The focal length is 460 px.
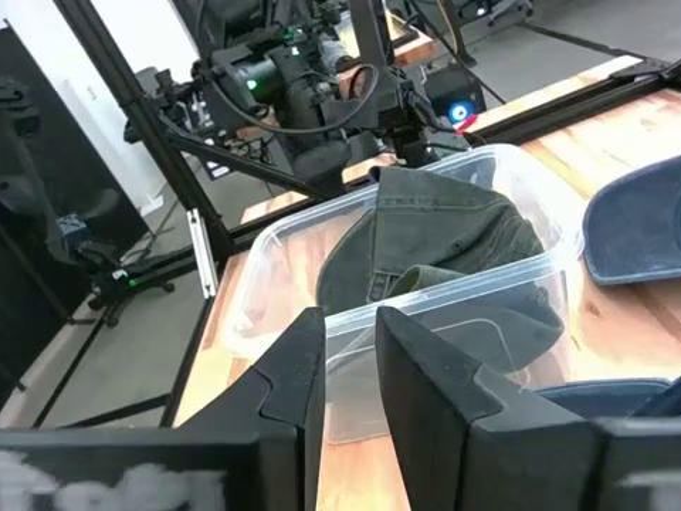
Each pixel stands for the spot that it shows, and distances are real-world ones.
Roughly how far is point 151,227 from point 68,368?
128.9 centimetres

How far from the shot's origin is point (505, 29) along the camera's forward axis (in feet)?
15.011

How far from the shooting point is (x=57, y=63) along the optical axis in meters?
3.104

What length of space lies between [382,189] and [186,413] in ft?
1.089

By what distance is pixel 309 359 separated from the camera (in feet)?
0.257

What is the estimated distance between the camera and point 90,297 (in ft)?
9.931

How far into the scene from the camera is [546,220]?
316 millimetres

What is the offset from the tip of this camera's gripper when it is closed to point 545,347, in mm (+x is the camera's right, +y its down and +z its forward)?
(132, 43, 208)

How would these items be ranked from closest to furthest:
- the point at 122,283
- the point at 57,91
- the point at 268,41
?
the point at 268,41
the point at 122,283
the point at 57,91

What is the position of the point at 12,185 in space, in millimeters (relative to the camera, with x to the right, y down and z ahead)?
(-1891, -404, 2550)

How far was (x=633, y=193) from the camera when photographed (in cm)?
46.9

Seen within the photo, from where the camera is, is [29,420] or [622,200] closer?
[622,200]

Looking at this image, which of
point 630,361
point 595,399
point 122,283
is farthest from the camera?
point 122,283

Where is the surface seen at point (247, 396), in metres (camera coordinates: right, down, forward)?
(-0.013, 0.020, 0.065)

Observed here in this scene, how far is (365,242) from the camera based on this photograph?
451mm

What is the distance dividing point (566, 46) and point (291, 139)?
373.7 centimetres

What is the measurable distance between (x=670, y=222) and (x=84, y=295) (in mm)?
3266

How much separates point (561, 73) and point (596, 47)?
428 millimetres

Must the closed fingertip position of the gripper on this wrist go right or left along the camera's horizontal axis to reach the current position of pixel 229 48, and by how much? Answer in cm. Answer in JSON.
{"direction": "left", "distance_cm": 11.5}

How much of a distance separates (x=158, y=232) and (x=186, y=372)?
121.22 inches

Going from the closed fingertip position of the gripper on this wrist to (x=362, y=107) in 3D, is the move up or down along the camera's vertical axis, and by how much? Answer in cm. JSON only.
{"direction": "up", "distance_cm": 18.4}

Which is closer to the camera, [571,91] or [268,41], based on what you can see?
[268,41]

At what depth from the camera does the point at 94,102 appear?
10.694 feet

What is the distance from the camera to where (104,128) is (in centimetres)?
333.7

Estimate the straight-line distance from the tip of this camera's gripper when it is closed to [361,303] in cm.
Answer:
34.5

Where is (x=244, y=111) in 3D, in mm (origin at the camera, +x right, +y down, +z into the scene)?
(-93, -139, 443)

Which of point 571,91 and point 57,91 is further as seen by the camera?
point 57,91
